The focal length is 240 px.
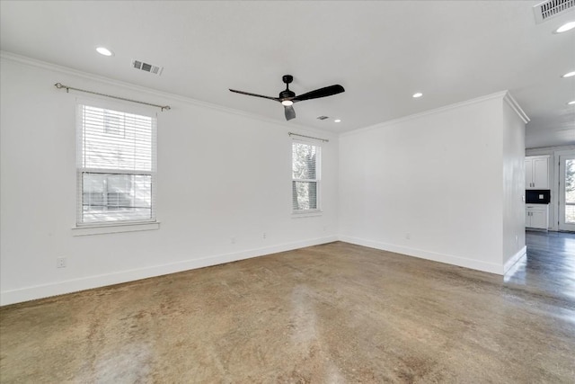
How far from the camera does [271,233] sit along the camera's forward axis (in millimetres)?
4957

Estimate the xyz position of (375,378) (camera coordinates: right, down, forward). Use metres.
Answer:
(0.60, 1.25, 1.61)

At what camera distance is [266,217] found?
488 cm

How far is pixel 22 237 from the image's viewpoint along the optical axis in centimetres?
275

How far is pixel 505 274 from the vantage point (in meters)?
3.61

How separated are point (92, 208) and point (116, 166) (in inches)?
24.3

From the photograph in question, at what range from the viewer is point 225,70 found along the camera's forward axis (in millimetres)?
2979

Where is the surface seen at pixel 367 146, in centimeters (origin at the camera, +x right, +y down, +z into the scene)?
(186, -107, 560)

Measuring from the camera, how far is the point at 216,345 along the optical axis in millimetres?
1954

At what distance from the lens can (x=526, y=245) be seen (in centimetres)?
557

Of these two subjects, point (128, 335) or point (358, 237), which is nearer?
point (128, 335)

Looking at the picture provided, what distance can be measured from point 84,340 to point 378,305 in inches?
110

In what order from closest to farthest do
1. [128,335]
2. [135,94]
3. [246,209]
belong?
1. [128,335]
2. [135,94]
3. [246,209]

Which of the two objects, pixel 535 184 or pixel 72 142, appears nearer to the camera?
pixel 72 142

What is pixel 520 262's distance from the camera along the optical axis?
4277mm

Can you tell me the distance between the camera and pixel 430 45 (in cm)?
245

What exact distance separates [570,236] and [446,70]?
7453 millimetres

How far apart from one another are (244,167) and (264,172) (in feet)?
1.50

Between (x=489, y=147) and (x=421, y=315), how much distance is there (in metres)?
2.99

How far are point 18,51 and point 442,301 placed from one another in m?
5.52

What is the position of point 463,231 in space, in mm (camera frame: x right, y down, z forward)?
(2978, 670, 4051)

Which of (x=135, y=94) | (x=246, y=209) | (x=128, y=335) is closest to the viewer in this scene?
(x=128, y=335)

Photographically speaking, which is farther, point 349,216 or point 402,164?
point 349,216
